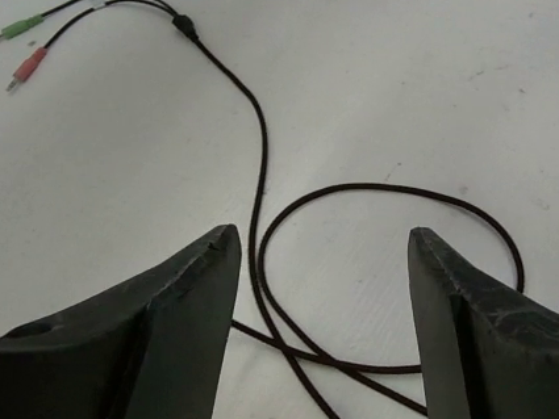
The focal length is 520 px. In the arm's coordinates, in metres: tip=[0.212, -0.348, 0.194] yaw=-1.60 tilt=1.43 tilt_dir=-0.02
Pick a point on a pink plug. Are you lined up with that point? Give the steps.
Pink plug: at (29, 68)
Where the gripper would land if lowered straight down: (336, 365)
Error right in the picture ≈ -0.254 m
Error up in the picture ≈ 0.228 m
Picture right, in the arm's axes = (cos(yaw), sin(yaw)) = (cos(-1.60), sin(-1.60)) = (-0.029, -1.000)
Picture up, in the arm's axes = (-sin(yaw), cos(yaw)) = (1.000, -0.029)
Move = error right * picture right + error up * picture up = -0.254 * (-0.029, -1.000) + 0.228 * (1.000, -0.029) = (0.235, 0.247) m
Target = tip + move = (0.212, -0.348) + (0.235, 0.247) = (0.447, -0.101) m
Length of the move = sqrt(0.235^2 + 0.247^2) = 0.341 m
Lined up (within 0.02 m)? 0.341 >= 0.02, so no
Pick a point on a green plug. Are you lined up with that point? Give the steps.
Green plug: at (20, 25)
Where the gripper would land if lowered straight down: (336, 365)
Error right in the picture ≈ -0.275 m
Error up in the picture ≈ 0.275 m
Picture right, in the arm's axes = (cos(yaw), sin(yaw)) = (cos(-1.60), sin(-1.60)) = (-0.029, -1.000)
Picture up, in the arm's axes = (-sin(yaw), cos(yaw)) = (1.000, -0.029)
Move = error right * picture right + error up * picture up = -0.275 * (-0.029, -1.000) + 0.275 * (1.000, -0.029) = (0.283, 0.267) m
Target = tip + move = (0.212, -0.348) + (0.283, 0.267) = (0.495, -0.081) m
Length of the move = sqrt(0.283^2 + 0.267^2) = 0.389 m
Lined up (within 0.02 m)? 0.389 >= 0.02, so no
